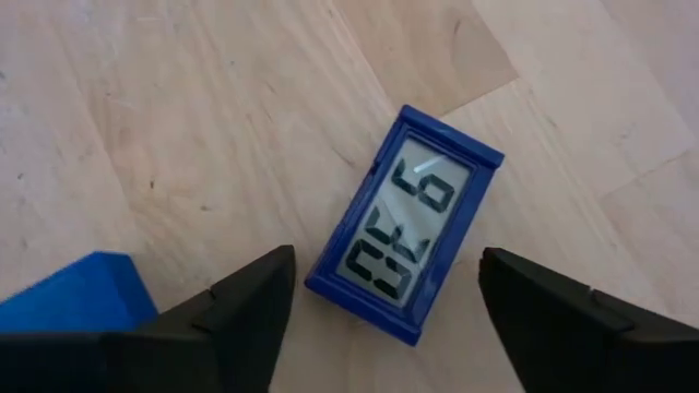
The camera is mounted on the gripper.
width across the small blue digital clock located at (410, 236) (cm): 3.4
the small blue digital clock located at (410, 236) observed depth (cm): 10.4
length (the small blue digital clock located at (410, 236)) (cm): 6.1
the small blue digital clock located at (410, 236) / the blue block located at (75, 295) distance (cm): 9.2
